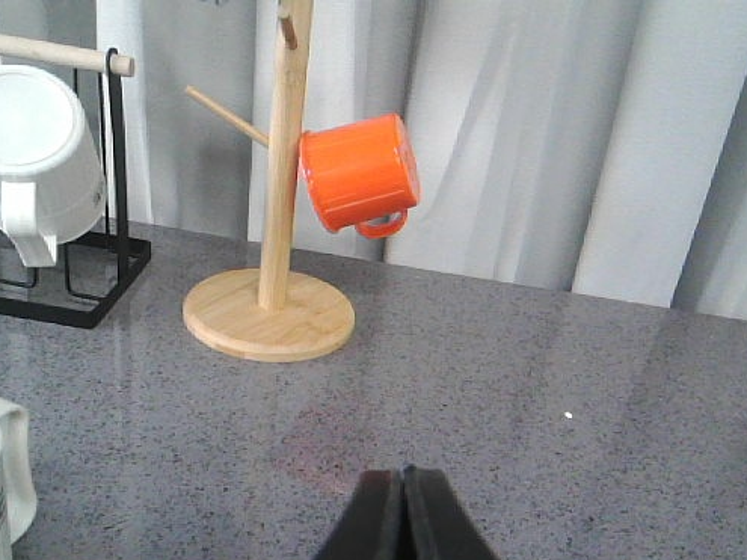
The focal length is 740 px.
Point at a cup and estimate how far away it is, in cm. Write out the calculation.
Pixel: (359, 166)
Edge pixels: (308, 192), (415, 169)
Size in the image = sqrt((415 - 308)^2 + (192 - 169)^2) = 109 px
True size ≈ 7.6 cm
Distance from the camera = focal length * true size / size in the image = 740 * 7.6 / 109 = 51.6 cm
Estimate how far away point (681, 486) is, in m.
0.492
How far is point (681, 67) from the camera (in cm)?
60.4
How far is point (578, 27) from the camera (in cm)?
60.9
